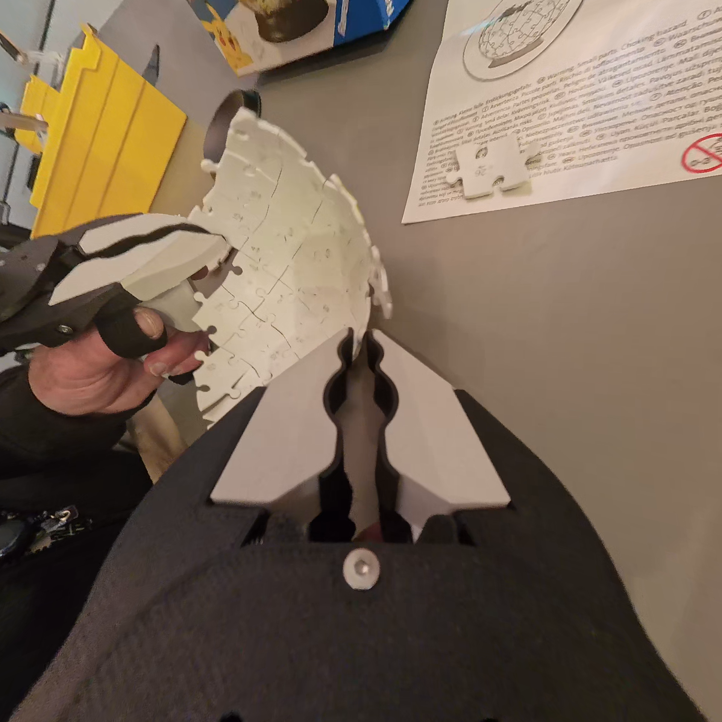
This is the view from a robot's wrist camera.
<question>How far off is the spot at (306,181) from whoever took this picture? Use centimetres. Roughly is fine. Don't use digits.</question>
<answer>Thirteen centimetres</answer>
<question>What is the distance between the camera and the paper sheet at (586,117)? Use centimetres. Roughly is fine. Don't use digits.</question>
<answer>Twelve centimetres</answer>
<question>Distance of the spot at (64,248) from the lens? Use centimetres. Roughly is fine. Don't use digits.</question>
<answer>Eighteen centimetres</answer>
